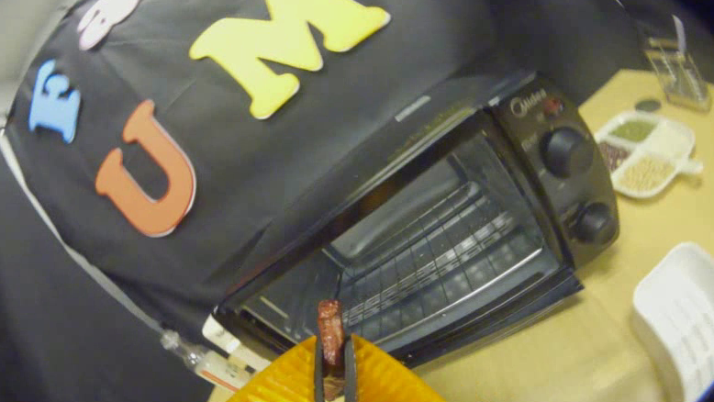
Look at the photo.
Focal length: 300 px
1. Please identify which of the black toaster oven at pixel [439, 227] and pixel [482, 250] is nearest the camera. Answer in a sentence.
Between the black toaster oven at pixel [439, 227] and pixel [482, 250], the one closer to the camera is pixel [482, 250].
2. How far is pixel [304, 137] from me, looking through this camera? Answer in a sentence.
Along the camera's viewing axis, pixel [304, 137] is 54.9 cm out.
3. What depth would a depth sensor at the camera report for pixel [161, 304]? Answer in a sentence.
Judging by eye, pixel [161, 304] is 64.5 cm from the camera.
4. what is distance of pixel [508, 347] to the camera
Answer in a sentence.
The distance from the camera to pixel [508, 347] is 20.8 cm.
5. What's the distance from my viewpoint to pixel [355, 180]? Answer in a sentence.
Along the camera's viewing axis, pixel [355, 180] is 22.4 cm out.
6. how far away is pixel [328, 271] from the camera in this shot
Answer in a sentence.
The z-distance from the camera to pixel [328, 271] is 40.3 cm.
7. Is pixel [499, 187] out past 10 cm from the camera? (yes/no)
Yes.
